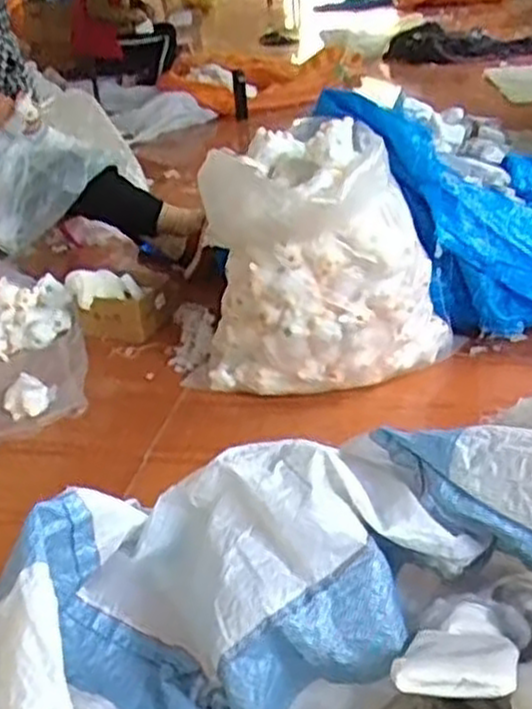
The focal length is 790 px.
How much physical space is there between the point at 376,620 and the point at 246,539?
0.157 metres

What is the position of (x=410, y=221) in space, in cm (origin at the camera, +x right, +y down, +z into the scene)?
(26.3, -24.2, 144.0)

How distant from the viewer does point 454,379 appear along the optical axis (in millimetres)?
1588

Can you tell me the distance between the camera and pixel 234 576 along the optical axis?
81.4 centimetres

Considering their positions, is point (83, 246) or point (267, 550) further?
point (83, 246)

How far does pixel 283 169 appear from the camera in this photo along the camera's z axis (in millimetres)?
1469

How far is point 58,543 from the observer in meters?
0.859

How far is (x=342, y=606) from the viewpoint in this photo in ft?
2.641

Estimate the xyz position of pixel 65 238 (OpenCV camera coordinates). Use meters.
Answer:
(-0.568, -0.329, 2.284)

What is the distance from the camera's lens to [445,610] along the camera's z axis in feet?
2.667

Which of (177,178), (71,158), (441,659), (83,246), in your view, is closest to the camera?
(441,659)

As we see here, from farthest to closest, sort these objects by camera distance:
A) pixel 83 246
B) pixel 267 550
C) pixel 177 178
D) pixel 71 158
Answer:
pixel 177 178
pixel 83 246
pixel 71 158
pixel 267 550

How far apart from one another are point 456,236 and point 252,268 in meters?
0.424

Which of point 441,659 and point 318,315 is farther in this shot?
point 318,315

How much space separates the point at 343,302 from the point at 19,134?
955 mm

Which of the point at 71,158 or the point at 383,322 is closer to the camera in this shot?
the point at 383,322

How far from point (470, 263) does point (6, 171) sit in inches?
42.16

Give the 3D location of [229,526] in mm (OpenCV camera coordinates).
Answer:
(-38, 181, 836)

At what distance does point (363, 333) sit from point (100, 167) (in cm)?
91.7

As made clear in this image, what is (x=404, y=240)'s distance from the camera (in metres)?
1.408

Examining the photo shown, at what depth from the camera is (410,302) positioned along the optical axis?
143.3 cm

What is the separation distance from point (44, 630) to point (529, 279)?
117.0cm

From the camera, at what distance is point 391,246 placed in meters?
1.385
